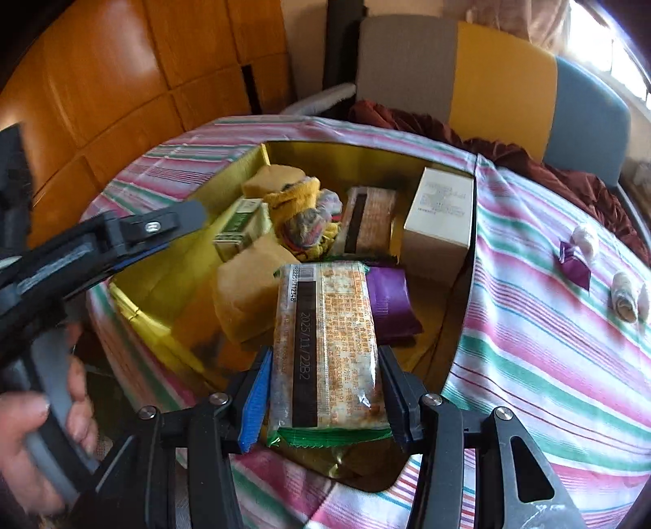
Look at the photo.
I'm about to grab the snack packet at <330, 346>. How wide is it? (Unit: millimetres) 47 mm
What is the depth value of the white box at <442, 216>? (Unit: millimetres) 170 mm
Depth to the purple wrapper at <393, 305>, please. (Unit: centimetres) 15.6 cm
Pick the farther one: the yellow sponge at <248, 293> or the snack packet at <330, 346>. The yellow sponge
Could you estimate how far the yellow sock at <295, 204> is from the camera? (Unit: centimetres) 19.0 cm
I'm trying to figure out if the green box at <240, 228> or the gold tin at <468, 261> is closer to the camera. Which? The gold tin
